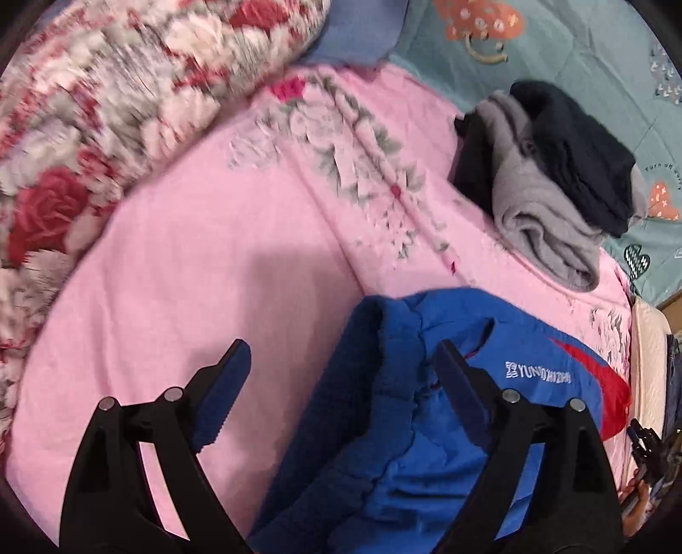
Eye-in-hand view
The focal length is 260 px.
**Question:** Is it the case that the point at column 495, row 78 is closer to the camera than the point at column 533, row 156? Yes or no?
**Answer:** No.

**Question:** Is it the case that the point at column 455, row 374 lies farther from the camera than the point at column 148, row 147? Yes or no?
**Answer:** No.

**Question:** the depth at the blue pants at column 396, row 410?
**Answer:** It's about 13.8 cm away.

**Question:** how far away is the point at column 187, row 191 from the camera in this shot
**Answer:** The point at column 187, row 191 sits about 18.3 cm away.

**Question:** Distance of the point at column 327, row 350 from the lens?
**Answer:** The point at column 327, row 350 sits about 16.8 cm away.

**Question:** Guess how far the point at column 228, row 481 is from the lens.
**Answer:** 11.2 cm or so.

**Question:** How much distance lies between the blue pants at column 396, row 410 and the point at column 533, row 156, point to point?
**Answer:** It comes to 27.5 cm.

